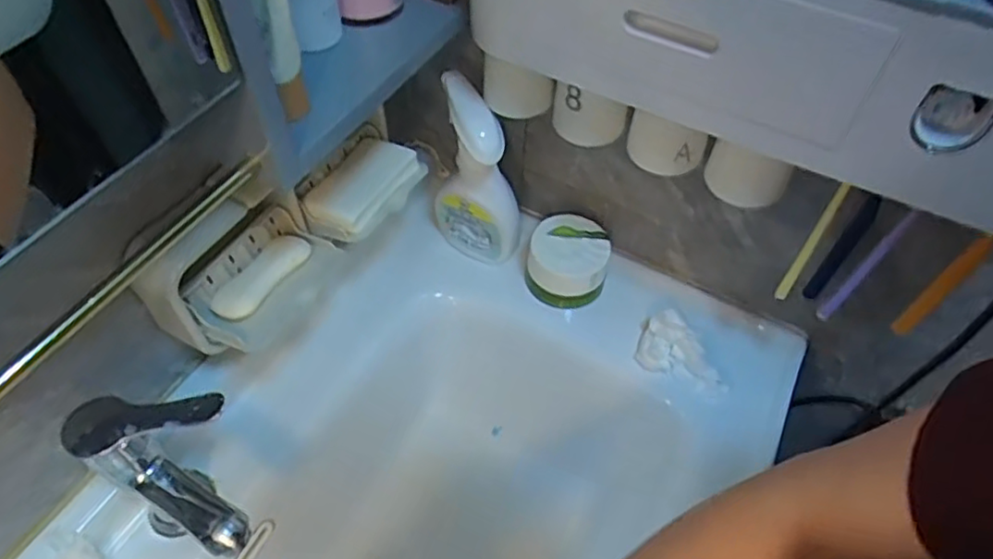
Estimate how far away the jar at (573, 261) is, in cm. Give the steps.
Endpoints: (567, 213), (567, 308)
Actual span ≈ 10.4 cm
Span in the image = 308 − 213 = 95 px
Focal length ≈ 640 px
Depth = focal length × actual span / span in the image = 640 × 10.4 / 95 = 70.1 cm
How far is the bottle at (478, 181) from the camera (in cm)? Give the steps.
Endpoints: (467, 78), (467, 256)
Actual span ≈ 18.3 cm
Span in the image = 256 − 78 = 178 px
Depth = focal length × actual span / span in the image = 640 × 18.3 / 178 = 65.8 cm
